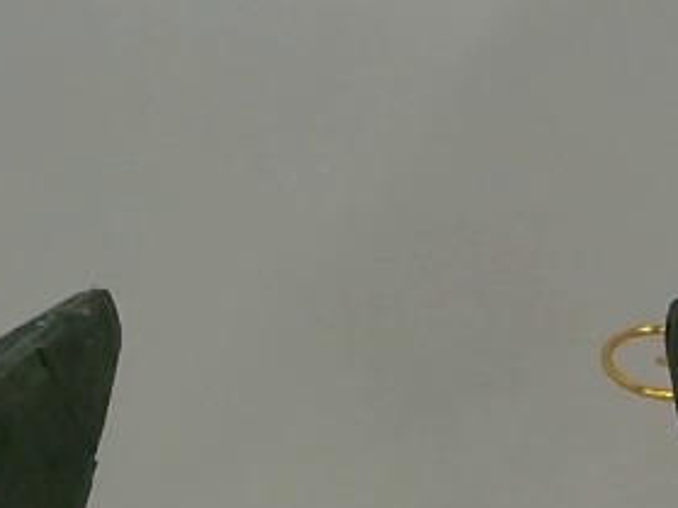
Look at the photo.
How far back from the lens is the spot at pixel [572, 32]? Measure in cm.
49.4 cm.
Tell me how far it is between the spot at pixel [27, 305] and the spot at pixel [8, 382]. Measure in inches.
15.1 in.
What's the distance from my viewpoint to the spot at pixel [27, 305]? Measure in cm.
47.7 cm.
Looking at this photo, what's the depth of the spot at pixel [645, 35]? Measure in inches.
20.0 in.
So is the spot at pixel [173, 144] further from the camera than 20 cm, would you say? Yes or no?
Yes.
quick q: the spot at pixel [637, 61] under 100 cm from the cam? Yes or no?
Yes.
